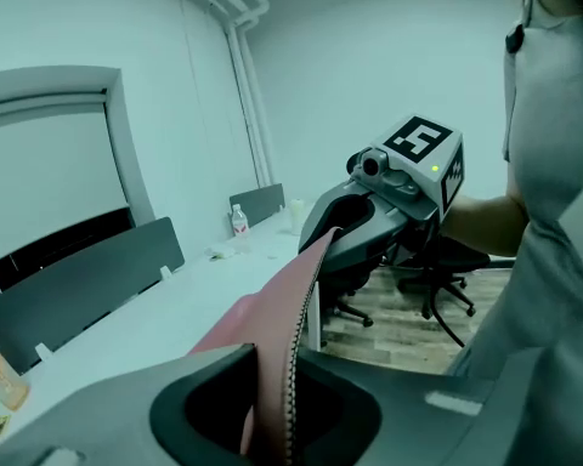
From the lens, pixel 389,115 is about 140.5cm away.
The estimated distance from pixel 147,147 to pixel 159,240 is 44.3cm.
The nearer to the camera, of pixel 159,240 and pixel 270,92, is pixel 159,240.
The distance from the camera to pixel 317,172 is 172.1cm.
